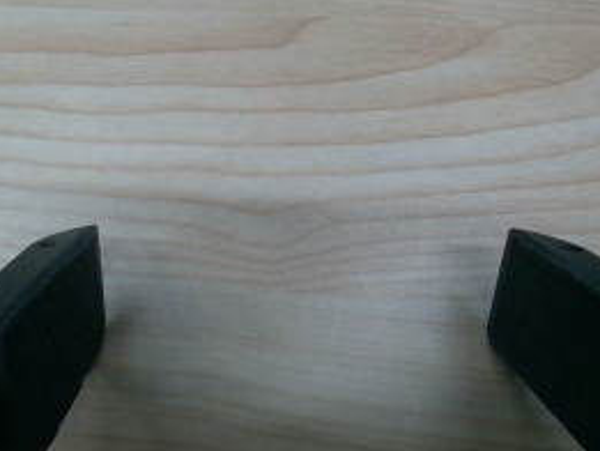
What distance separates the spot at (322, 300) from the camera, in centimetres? about 10.9 centimetres
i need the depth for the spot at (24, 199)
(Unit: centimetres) about 11.3 centimetres
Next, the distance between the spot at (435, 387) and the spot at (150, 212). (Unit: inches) about 2.8 inches
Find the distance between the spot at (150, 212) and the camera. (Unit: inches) about 4.5 inches
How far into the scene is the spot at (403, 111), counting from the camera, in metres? about 0.135 metres
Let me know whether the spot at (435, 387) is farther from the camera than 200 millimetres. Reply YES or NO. NO
